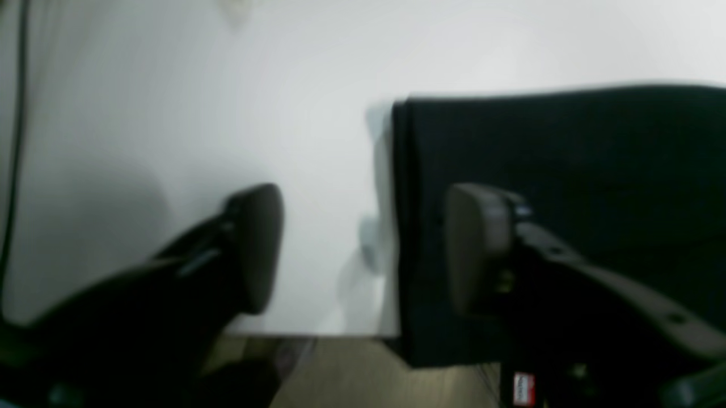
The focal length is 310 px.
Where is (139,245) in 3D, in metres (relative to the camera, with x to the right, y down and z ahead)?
(-0.167, 0.027, 0.222)

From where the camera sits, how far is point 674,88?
184 millimetres

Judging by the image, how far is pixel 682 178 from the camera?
187 millimetres

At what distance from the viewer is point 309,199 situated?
20.9 centimetres

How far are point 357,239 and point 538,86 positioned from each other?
0.501 ft

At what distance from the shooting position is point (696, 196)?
0.186m

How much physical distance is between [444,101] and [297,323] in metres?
0.175

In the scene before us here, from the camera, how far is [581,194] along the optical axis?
0.192 m

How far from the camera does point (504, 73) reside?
198mm

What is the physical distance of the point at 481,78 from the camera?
0.652 feet

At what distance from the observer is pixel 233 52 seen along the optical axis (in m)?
0.216

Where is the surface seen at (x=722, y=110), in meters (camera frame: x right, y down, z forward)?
(0.212, -0.058, 0.179)

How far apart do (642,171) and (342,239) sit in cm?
19.4

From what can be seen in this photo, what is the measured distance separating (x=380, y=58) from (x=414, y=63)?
0.075 ft

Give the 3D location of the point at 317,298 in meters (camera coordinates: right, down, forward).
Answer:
(-0.035, 0.061, 0.207)

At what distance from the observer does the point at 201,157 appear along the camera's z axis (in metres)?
0.217

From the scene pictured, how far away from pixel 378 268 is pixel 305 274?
4.9cm

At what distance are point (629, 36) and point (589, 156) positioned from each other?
8.1cm
